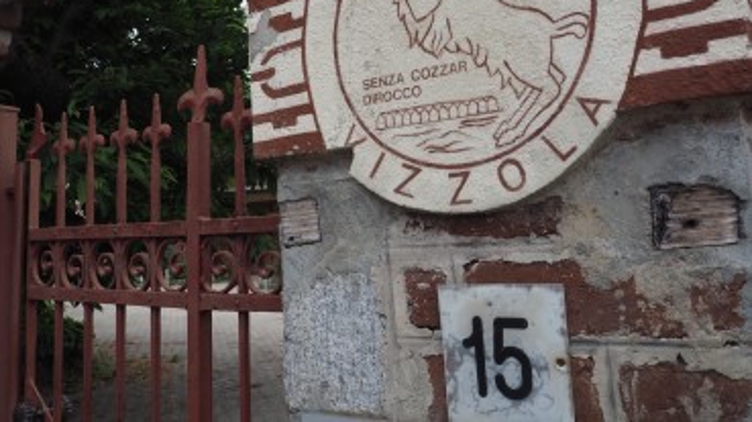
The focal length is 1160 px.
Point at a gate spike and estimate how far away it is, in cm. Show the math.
Position in the image: (62, 168)
Opposite edges: (60, 225), (64, 113)
Apparent span = sqrt((64 - 60)**2 + (225 - 113)**2) = 112 px
Physical span ~ 20.7 cm
Depth = focal length * physical span / apparent span = 1160 * 20.7 / 112 = 214.4 cm
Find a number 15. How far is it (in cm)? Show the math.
Position in the image: (500, 357)
Opposite edges: (479, 317), (518, 400)
Apparent span = sqrt((518 - 479)**2 + (400 - 317)**2) = 92 px
Physical span ~ 10.8 cm
Depth = focal length * physical span / apparent span = 1160 * 10.8 / 92 = 136.2 cm
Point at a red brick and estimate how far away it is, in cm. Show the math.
Position in the image: (587, 298)
Opposite edges: (469, 264), (683, 331)
Apparent span = sqrt((683 - 469)**2 + (331 - 264)**2) = 224 px
Physical span ~ 24.9 cm
Depth = focal length * physical span / apparent span = 1160 * 24.9 / 224 = 128.9 cm
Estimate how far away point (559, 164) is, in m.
1.307
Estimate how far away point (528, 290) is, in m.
1.328
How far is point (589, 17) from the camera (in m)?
1.306
